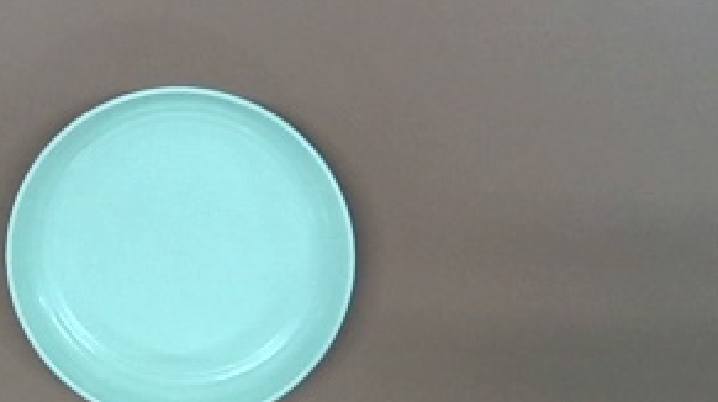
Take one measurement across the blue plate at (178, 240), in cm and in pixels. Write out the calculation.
Actual size: about 19.7 cm
Edges: (8, 256), (354, 256)
Size in pixels = 354 - 8 = 346 px
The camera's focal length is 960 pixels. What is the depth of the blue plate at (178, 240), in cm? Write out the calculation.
Depth = focal length * actual size / size in pixels = 960 * 19.7 / 346 = 54.7 cm
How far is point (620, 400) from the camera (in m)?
0.567
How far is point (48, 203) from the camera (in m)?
0.552
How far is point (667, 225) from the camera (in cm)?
55.5
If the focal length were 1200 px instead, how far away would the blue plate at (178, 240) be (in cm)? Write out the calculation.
Depth = focal length * actual size / size in pixels = 1200 * 19.7 / 346 = 68.3 cm
